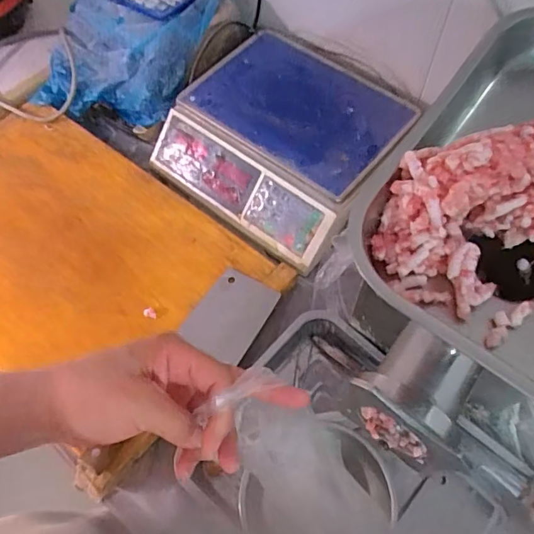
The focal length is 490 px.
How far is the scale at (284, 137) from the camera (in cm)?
77.3
